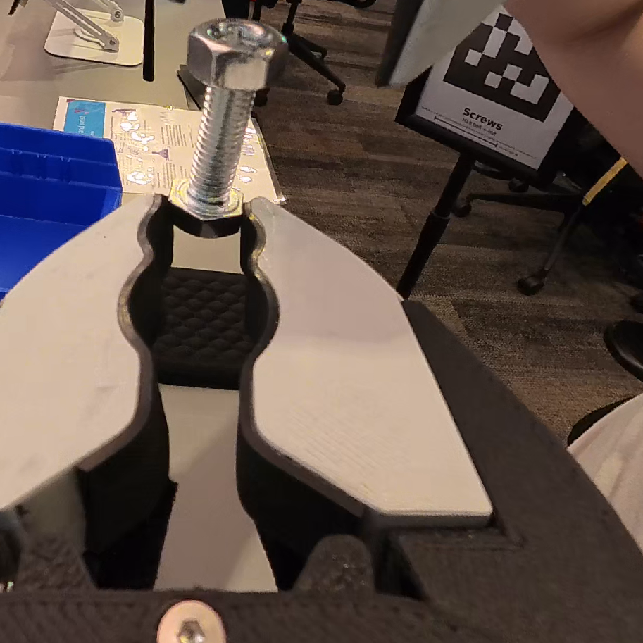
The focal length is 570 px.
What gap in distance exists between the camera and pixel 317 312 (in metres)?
0.094

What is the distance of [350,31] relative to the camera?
3293 mm

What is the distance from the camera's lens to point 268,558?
406 mm

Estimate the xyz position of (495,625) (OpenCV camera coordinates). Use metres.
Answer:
(0.015, 0.028, 0.063)

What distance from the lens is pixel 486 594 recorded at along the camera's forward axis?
6.6 cm

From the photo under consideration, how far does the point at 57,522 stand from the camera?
0.065 meters

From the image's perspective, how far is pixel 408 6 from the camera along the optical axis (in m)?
0.106

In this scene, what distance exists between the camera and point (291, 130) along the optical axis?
7.470 ft

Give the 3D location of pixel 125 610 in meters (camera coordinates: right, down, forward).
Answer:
(-0.019, 0.026, 0.053)

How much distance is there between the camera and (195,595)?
5.6 cm

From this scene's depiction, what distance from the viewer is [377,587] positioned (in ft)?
0.234
